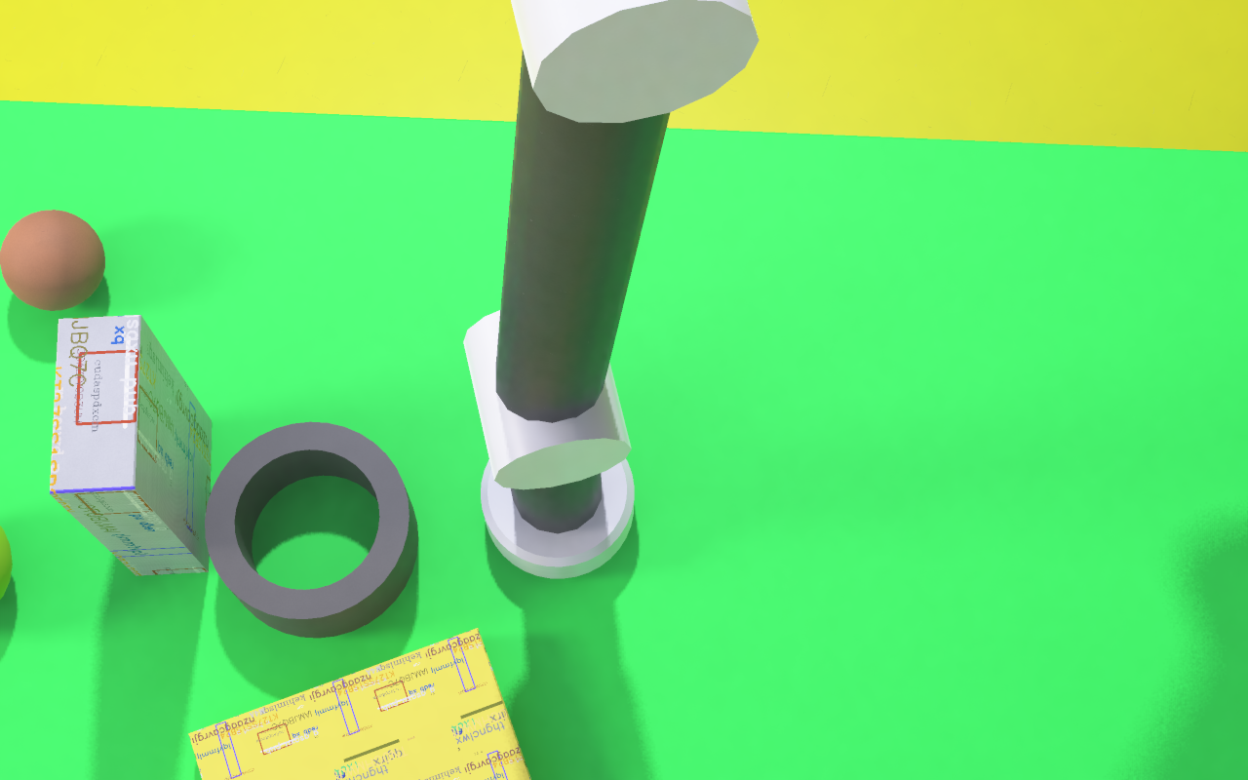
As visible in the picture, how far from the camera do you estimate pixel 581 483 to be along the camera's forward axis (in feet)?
2.958

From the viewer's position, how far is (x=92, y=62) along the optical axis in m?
1.785

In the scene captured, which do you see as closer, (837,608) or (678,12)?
(678,12)

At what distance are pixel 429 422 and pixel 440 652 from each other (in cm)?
13.9

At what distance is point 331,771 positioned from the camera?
0.939 metres

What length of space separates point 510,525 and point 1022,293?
327mm

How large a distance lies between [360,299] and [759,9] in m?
0.868

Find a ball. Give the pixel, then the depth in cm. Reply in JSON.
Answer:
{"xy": [52, 259], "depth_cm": 100.3}

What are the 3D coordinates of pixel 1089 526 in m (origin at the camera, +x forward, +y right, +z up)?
(1.010, 0.257, -0.075)

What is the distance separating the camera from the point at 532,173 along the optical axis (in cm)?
59.4

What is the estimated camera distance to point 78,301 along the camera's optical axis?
102.6cm

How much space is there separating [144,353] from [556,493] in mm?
210

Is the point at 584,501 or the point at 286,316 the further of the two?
the point at 286,316

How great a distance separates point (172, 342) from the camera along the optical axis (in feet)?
3.426

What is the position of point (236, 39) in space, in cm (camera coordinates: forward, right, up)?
(179.4, -38.0, 34.4)

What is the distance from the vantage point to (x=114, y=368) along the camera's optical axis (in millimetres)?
866

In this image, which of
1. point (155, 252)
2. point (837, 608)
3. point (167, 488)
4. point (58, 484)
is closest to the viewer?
point (58, 484)

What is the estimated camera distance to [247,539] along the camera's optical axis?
99.2cm
